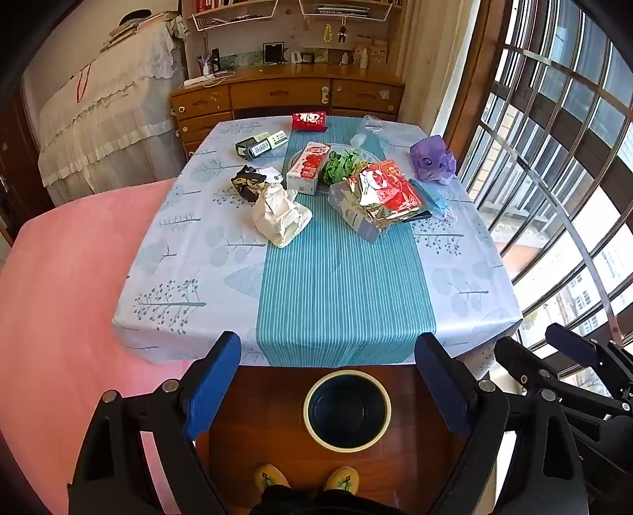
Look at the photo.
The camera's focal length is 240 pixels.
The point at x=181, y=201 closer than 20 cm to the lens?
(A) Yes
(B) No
(B)
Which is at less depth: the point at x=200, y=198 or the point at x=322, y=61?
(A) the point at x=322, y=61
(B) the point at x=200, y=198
(B)
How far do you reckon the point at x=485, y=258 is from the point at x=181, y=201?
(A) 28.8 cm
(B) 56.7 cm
(B)
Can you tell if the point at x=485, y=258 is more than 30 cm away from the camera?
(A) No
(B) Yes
(B)
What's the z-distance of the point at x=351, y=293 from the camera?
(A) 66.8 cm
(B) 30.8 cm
(B)
